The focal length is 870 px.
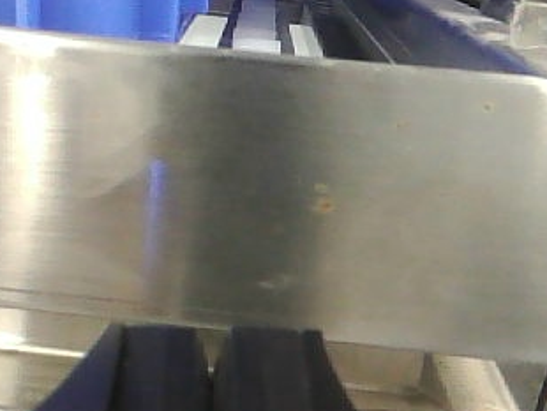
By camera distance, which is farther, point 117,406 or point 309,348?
point 309,348

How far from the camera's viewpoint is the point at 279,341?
0.411 feet

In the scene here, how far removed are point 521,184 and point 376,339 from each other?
0.047 meters

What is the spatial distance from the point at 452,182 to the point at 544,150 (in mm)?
21

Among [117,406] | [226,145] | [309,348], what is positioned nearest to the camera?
[117,406]

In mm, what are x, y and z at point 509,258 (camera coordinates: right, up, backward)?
(52, -12, -202)

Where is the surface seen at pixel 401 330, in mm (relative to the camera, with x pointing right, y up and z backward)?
(28, -28, -199)

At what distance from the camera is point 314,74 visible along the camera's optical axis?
0.606 ft

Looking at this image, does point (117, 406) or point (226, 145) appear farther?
point (226, 145)

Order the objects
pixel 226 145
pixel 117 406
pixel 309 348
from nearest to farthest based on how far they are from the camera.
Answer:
pixel 117 406 < pixel 309 348 < pixel 226 145

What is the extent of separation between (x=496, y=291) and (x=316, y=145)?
0.055 m

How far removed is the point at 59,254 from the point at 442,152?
0.283 feet

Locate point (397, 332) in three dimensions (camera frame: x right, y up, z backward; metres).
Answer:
(0.028, -0.028, -0.199)

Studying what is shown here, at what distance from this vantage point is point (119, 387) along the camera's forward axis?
0.333 feet

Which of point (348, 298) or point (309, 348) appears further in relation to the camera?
point (348, 298)

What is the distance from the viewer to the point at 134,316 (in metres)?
0.185

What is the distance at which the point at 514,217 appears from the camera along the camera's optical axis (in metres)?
0.200

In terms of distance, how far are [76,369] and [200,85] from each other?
9.0 cm

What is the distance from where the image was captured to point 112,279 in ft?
0.608

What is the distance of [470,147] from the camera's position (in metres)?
0.194

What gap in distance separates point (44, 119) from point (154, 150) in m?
0.026

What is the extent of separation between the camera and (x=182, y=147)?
181 mm

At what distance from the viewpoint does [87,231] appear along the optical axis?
18.5 cm
